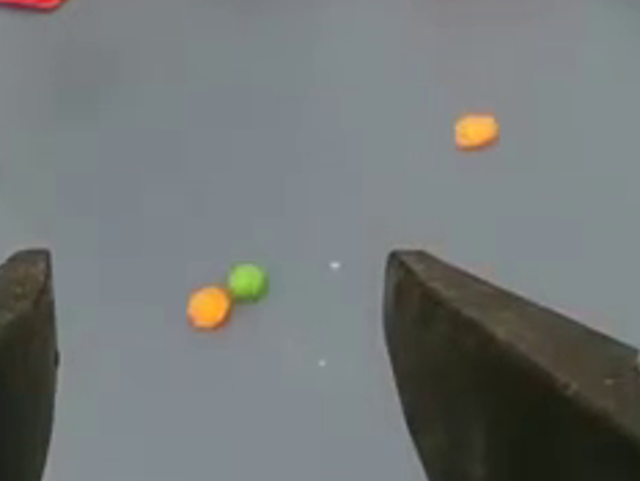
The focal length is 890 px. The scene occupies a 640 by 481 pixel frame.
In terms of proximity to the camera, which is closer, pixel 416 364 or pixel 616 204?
pixel 416 364

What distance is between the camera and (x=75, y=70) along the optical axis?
45.6cm

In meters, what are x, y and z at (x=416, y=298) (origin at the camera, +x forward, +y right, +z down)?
(0.103, 0.010, 0.006)

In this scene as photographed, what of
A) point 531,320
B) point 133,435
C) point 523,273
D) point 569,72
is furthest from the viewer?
point 569,72

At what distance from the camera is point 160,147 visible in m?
0.41

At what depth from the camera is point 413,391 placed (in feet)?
0.35

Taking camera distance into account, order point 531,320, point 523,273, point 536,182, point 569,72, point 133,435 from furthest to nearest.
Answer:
point 569,72 → point 536,182 → point 523,273 → point 133,435 → point 531,320

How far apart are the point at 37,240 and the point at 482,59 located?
0.709 feet

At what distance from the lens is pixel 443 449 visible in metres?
0.10

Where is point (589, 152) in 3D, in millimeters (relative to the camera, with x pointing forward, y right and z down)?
(371, 103, -36)

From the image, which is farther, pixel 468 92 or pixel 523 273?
pixel 468 92

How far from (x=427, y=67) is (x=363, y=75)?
0.03 m

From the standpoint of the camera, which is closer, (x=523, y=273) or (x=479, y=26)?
(x=523, y=273)

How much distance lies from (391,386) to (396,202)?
8.4cm

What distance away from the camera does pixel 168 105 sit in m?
0.43

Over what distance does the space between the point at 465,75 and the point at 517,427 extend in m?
0.34

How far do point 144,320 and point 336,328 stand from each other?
74 mm

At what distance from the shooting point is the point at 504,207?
0.36 meters

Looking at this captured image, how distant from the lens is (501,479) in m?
0.09

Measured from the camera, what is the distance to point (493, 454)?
0.290 ft

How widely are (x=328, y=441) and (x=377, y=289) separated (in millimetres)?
63

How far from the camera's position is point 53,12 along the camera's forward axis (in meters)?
0.50

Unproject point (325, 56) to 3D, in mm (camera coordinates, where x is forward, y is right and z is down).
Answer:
(434, 2, -89)
